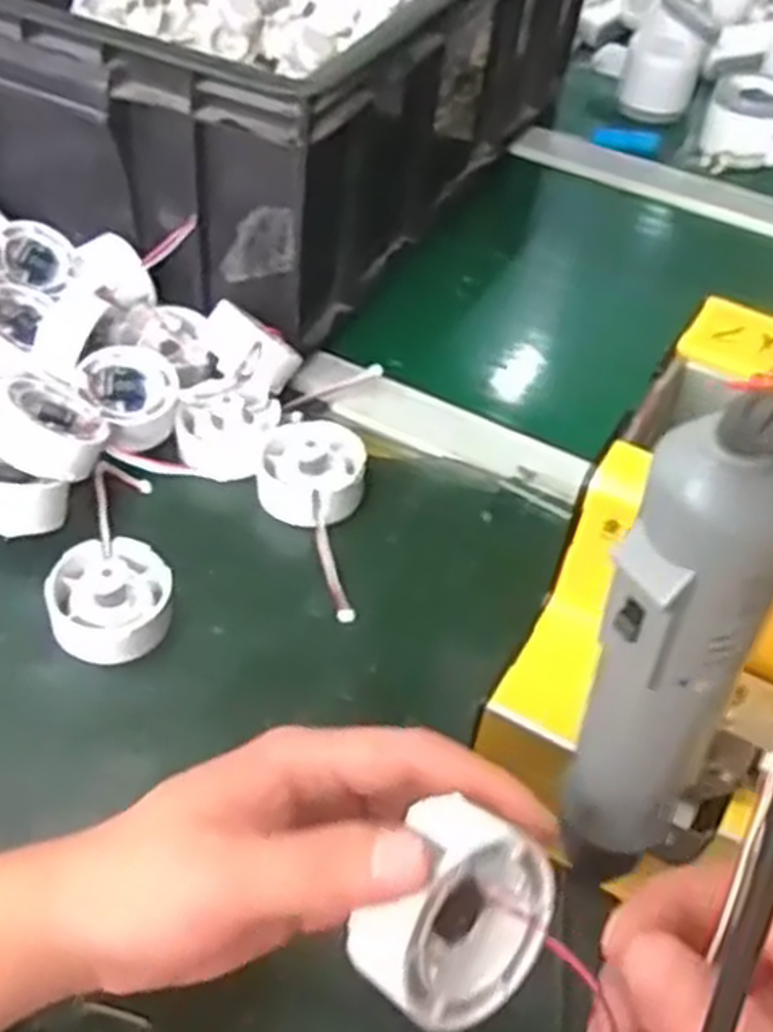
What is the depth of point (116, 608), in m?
0.461
